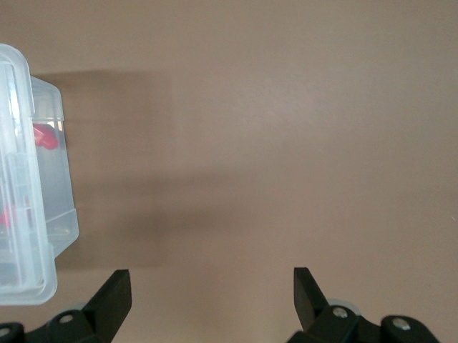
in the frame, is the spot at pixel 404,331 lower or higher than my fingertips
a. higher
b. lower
b.

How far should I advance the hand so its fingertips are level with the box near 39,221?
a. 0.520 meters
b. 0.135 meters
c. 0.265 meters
c.

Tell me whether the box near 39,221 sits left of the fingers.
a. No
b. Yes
b.

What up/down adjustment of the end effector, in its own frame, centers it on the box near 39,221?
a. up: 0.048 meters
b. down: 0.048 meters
b.

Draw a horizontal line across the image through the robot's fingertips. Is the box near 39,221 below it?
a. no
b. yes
a.

